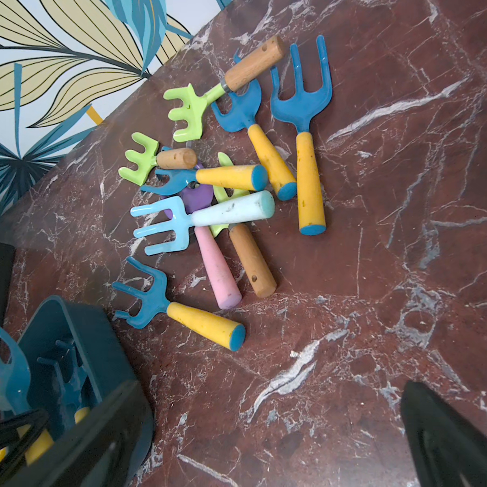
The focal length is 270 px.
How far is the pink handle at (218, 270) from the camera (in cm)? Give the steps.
Real size ~ 10.0 cm
Edges: (202, 226), (232, 307)
Apparent size = sqrt((232 - 202)**2 + (307 - 226)**2) = 86 px
Distance from the camera = focal length * real size / apparent size = 270 * 10.0 / 86 = 31.4 cm
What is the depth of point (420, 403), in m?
0.085
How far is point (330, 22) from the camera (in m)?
0.337
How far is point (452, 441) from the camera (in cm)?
7.0
